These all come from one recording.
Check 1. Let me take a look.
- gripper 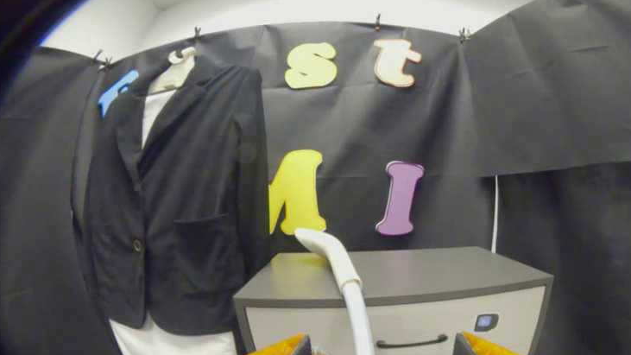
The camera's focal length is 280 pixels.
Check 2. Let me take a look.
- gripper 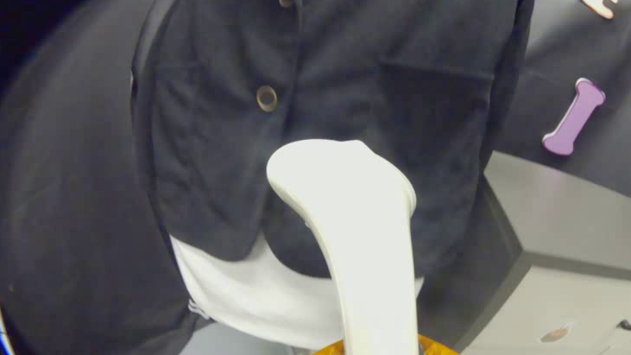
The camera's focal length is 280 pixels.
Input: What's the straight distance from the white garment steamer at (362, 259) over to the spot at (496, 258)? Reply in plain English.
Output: Measured in 3D, the distance from the white garment steamer at (362, 259) to the spot at (496, 258) is 16.0 centimetres.
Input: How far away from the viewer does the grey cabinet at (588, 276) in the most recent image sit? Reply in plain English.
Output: By my estimate, the grey cabinet at (588, 276) in the most recent image is 13.9 centimetres from the camera.
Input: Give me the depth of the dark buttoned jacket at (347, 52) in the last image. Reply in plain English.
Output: The z-distance from the camera to the dark buttoned jacket at (347, 52) in the last image is 22.0 centimetres.
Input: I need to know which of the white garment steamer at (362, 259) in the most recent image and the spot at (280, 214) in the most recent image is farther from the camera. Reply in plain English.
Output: Checking the white garment steamer at (362, 259) in the most recent image against the spot at (280, 214) in the most recent image, the farther from the camera turns out to be the spot at (280, 214) in the most recent image.
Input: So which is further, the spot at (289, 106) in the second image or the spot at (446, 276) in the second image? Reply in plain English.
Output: Between the spot at (289, 106) in the second image and the spot at (446, 276) in the second image, the object deeper in the scene is the spot at (446, 276) in the second image.
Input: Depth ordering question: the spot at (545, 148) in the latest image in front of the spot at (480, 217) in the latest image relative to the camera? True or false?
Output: false
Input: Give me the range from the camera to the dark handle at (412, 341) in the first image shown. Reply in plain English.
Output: The dark handle at (412, 341) in the first image shown sits 33.7 centimetres from the camera.
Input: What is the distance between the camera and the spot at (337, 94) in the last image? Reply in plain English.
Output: Looking through the camera, the spot at (337, 94) in the last image is about 23.3 centimetres away.
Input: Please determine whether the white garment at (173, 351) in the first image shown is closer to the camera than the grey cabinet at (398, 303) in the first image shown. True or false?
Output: false
